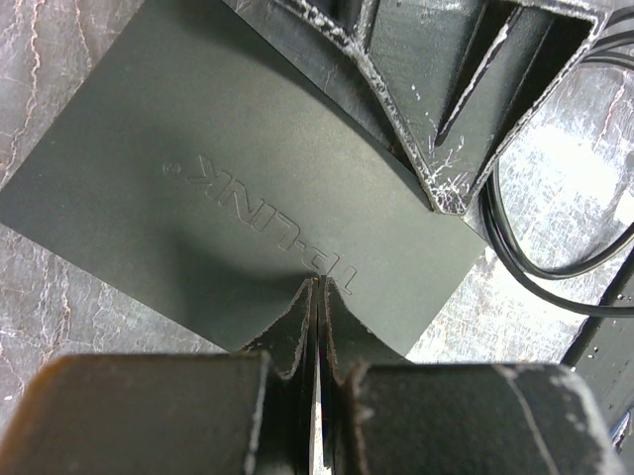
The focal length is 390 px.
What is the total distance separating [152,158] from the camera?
13.3 centimetres

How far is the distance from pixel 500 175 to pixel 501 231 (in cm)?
2.8

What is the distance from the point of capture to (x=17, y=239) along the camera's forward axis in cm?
14.4

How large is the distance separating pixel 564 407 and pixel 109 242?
0.461ft

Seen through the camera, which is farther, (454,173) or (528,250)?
(528,250)

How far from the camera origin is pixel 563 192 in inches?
8.24

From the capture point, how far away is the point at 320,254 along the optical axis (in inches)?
6.09

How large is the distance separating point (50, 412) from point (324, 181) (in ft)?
0.414

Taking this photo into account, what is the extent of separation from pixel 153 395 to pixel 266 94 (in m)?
0.124

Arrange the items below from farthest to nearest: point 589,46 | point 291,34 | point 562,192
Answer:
point 562,192 > point 291,34 > point 589,46

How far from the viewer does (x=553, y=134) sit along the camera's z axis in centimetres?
20.0

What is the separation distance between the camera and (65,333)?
0.510 ft

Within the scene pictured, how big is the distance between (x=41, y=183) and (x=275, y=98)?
8.4 cm

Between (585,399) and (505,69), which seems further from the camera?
(505,69)

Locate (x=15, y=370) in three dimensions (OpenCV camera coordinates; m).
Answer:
(-0.122, 0.052, 0.153)

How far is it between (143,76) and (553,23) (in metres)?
0.127

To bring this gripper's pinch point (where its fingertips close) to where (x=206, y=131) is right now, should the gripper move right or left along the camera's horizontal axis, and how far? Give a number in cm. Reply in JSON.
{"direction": "left", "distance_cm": 3.9}

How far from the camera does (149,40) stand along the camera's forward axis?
0.125m

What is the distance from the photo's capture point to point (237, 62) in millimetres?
132

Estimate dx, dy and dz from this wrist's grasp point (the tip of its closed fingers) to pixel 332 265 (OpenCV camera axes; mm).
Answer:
(6, -8, 7)

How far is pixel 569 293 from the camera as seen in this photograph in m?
0.225

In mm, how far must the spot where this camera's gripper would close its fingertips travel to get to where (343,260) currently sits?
16

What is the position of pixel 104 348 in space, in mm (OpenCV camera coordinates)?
(-91, 46, 161)

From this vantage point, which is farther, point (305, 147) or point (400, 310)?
point (400, 310)

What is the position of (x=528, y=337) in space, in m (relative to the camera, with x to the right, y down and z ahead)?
(0.119, 0.057, 0.223)

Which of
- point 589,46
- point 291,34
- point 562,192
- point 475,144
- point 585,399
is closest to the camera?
point 585,399

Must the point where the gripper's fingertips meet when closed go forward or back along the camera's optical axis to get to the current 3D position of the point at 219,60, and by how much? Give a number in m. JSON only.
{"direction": "back", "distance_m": 0.019}
